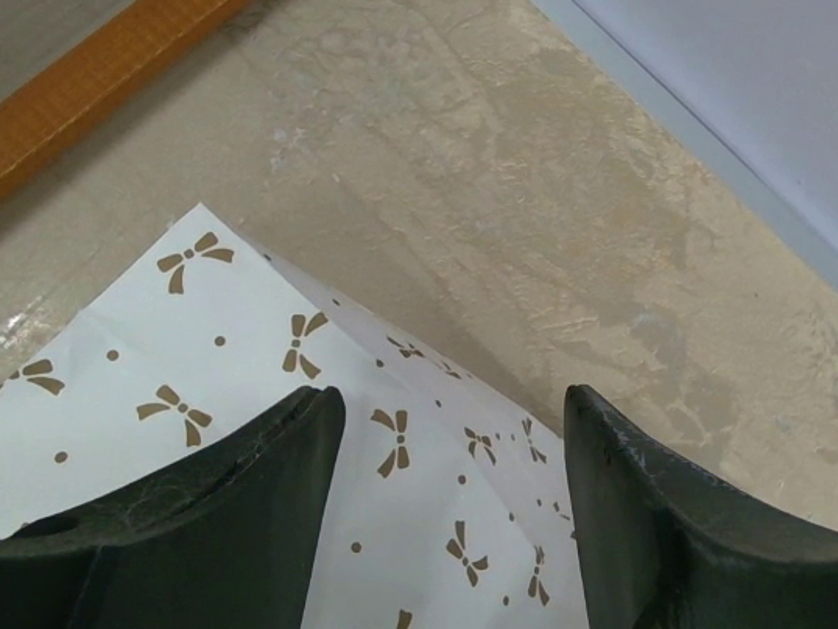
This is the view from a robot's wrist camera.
From the lens, the paper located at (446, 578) is about seventeen centimetres away.
